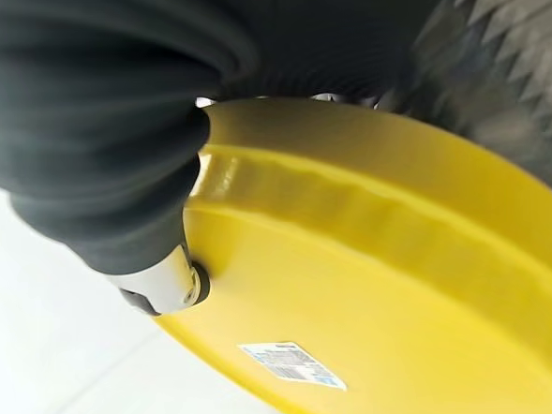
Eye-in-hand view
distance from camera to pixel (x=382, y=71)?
The camera is 9.3 cm from pixel (x=382, y=71).
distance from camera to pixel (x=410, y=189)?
The camera is 6.1 cm from pixel (x=410, y=189).
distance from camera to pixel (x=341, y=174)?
The camera is 6.5 cm from pixel (x=341, y=174).
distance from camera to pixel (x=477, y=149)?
The camera is 6.4 cm from pixel (x=477, y=149).
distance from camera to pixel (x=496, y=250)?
The camera is 5.8 cm from pixel (x=496, y=250).
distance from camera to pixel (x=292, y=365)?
The camera is 16.7 cm from pixel (x=292, y=365).
